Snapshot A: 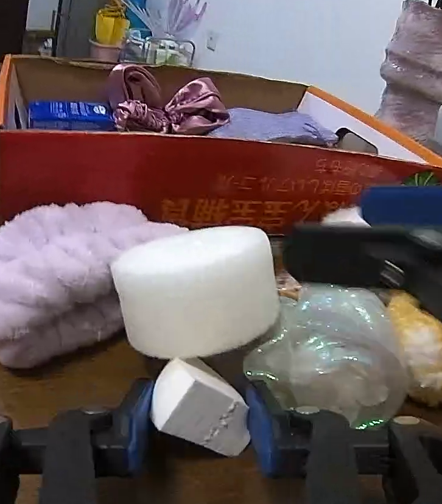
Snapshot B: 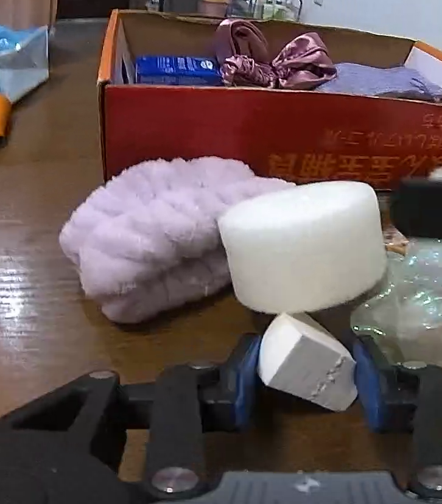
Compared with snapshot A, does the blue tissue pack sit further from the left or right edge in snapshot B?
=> left
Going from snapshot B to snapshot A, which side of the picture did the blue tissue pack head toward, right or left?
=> left
